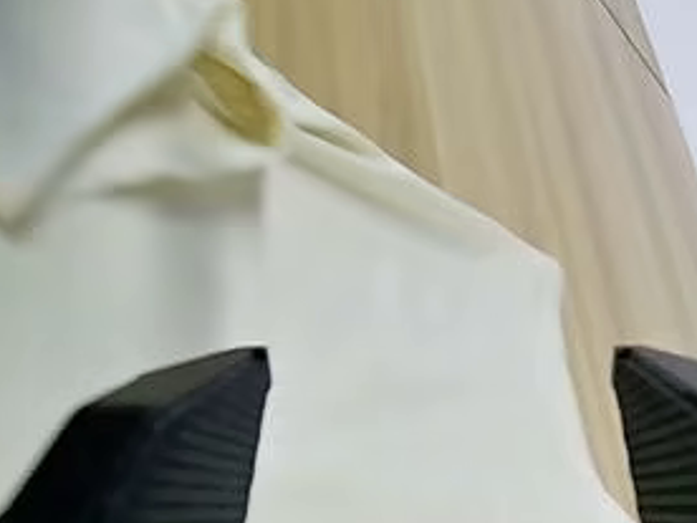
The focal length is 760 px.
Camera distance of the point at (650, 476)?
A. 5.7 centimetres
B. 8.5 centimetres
B. 8.5 centimetres

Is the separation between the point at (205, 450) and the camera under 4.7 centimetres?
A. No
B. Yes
A. No

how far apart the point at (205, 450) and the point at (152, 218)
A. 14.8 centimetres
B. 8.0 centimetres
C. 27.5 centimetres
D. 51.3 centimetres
A. 14.8 centimetres

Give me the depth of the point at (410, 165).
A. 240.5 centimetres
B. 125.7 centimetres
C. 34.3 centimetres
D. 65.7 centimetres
C. 34.3 centimetres

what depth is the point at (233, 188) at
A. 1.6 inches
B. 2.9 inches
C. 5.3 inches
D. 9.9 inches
D. 9.9 inches

